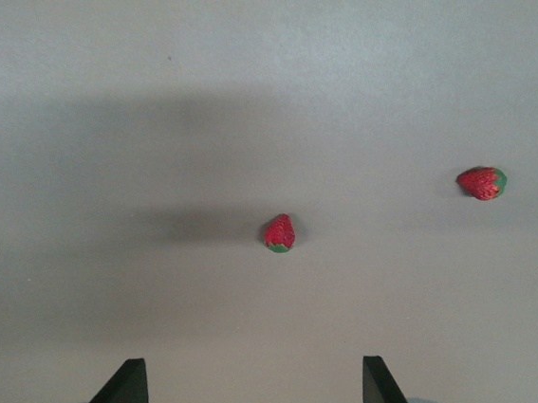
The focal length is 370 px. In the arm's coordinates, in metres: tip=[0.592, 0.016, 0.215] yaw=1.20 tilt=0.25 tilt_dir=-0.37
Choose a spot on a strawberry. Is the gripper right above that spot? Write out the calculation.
Strawberry: pixel (280, 232)
Going straight down, the gripper lands at: (266, 211)
Offset right in the picture ≈ 0.013 m
Offset up in the picture ≈ -0.015 m
Picture right, in the arm's axes = (cos(yaw), sin(yaw)) = (cos(1.20), sin(1.20)) = (0.362, 0.932)
Picture up, in the arm's axes = (-sin(yaw), cos(yaw)) = (-0.932, 0.362)
Move = offset right × picture right + offset up × picture up = 0.013 × (0.362, 0.932) + (-0.015) × (-0.932, 0.362) = (0.019, 0.007) m
Goal = tip + move = (0.592, 0.016) + (0.019, 0.007) = (0.611, 0.023) m
Length of the move = √(0.019² + 0.007²) = 0.02025 m
Lined up (within 0.02 m)? 0.02025 ≥ 0.02, so no
